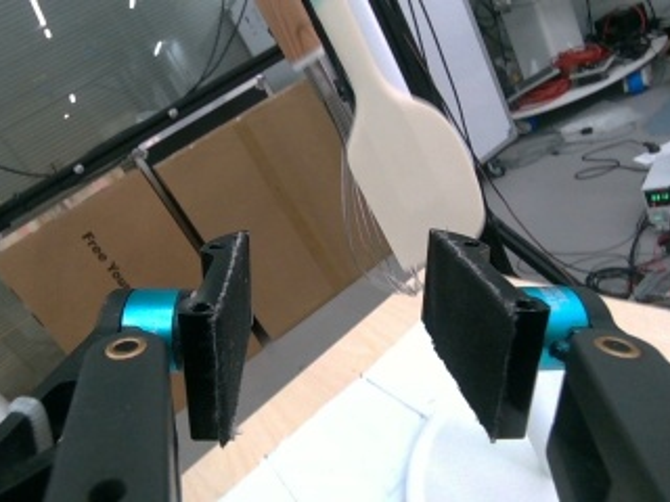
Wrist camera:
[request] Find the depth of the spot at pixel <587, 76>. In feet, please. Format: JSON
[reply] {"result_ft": 8.1}
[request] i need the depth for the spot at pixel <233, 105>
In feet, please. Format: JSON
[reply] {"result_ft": 6.5}
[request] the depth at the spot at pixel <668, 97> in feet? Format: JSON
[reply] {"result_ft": 7.3}
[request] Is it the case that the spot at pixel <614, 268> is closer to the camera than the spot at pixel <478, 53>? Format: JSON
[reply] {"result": true}
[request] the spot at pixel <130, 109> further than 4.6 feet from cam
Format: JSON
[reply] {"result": true}
